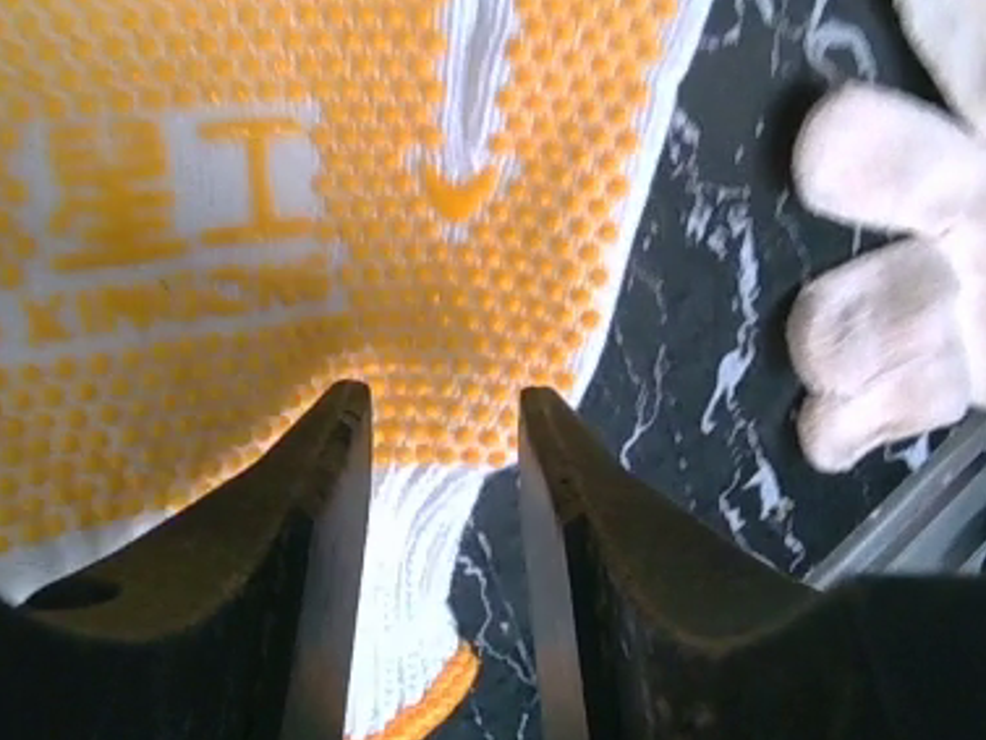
Q1. Is the yellow glove at x=155, y=113 more or less of a hazard to an arm working on the right side of the view than to one on the left?
A1. less

Q2. Starting from the centre of the picture, which direction leads toward the yellow glove at x=155, y=113, left or right?
A2. left

